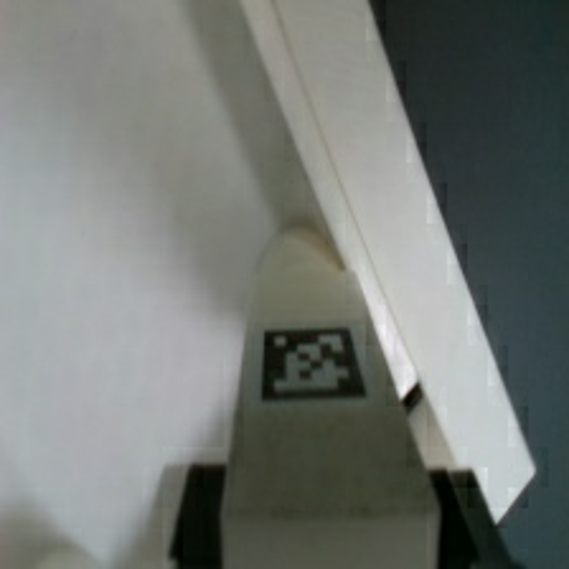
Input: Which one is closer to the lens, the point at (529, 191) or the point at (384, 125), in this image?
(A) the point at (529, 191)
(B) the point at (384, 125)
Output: B
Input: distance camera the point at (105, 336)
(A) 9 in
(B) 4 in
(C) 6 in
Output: C
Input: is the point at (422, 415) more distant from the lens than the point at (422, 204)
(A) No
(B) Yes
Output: B
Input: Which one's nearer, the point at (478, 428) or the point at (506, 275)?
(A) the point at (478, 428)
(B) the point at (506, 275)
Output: A
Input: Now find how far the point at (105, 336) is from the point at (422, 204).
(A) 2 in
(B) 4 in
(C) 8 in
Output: B
